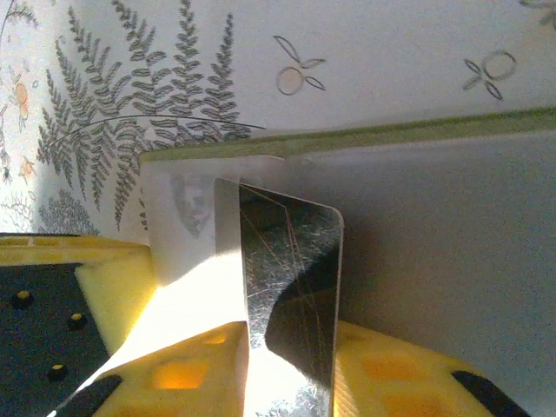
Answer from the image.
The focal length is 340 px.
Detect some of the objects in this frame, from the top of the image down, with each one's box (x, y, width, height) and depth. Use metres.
yellow black plastic part: [10, 290, 24, 20]; 0.102 m
yellow black plastic part: [67, 313, 21, 18]; 0.111 m
yellow black plastic part: [47, 364, 22, 18]; 0.110 m

